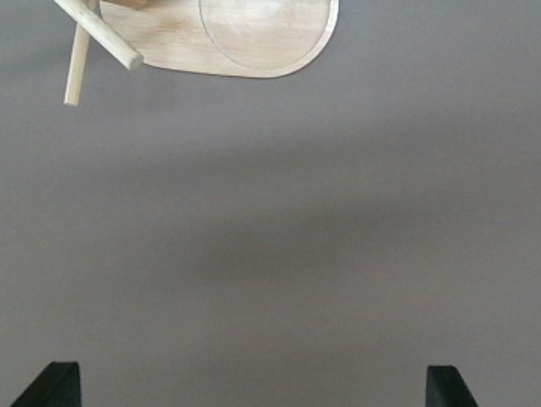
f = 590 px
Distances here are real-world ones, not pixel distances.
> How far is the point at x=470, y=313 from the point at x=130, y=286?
0.349 metres
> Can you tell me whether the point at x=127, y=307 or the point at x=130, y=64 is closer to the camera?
the point at x=130, y=64
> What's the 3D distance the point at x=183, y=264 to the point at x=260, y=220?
0.090 metres
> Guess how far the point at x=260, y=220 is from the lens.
0.585 metres
